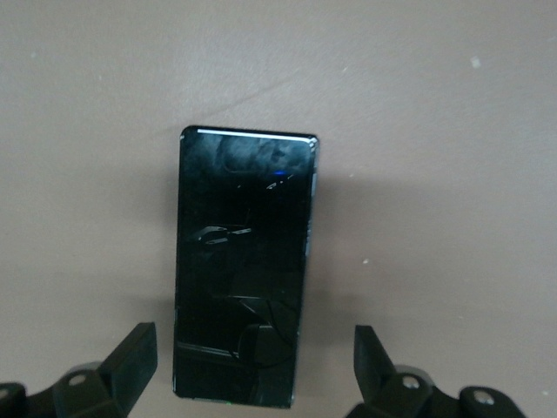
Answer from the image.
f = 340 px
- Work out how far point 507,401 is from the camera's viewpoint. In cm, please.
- 9.5 centimeters.
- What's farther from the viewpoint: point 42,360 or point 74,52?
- Point 42,360.
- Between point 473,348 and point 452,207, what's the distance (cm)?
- 8.9 centimeters.
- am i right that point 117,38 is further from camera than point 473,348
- No.
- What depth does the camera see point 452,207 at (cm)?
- 18.8 centimeters.
